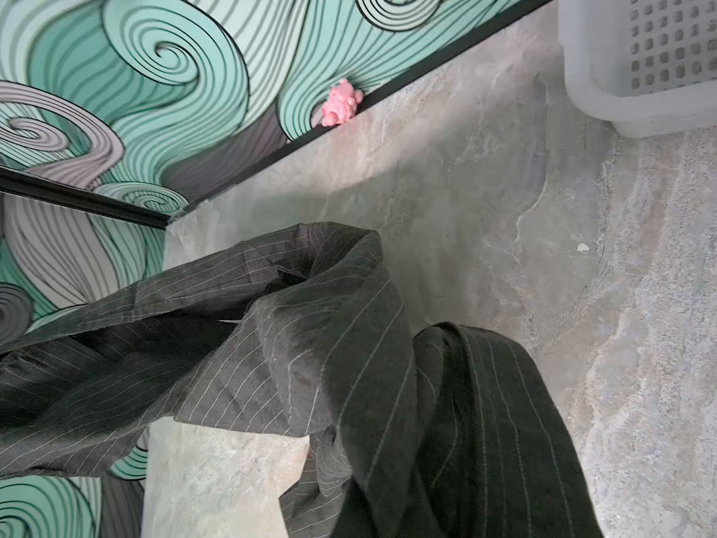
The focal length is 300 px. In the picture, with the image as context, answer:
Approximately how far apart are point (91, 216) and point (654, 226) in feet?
3.129

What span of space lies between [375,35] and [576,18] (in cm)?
25.9

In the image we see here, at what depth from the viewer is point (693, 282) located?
21.0 centimetres

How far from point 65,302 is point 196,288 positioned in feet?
1.688

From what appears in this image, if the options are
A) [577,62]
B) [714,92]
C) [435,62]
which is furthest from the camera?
[435,62]

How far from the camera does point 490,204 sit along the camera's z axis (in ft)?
1.015

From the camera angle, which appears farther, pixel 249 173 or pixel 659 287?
pixel 249 173

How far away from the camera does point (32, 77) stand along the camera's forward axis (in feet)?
1.435

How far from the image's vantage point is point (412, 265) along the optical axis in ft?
1.153

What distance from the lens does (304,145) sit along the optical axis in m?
0.502

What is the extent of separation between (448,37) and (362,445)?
456 millimetres

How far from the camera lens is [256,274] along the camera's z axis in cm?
31.9

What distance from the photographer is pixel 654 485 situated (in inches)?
8.19

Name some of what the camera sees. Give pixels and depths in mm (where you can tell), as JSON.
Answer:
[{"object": "white perforated basket", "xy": [685, 60], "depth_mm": 227}, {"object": "shirt", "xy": [313, 353]}]

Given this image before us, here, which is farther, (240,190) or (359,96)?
(240,190)

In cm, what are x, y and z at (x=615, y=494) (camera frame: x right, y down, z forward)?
(19.9, 16.3, 22.0)

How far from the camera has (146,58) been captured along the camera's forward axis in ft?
1.363

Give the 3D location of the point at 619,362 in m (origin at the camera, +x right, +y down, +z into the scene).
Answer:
(0.212, 0.071, 0.230)
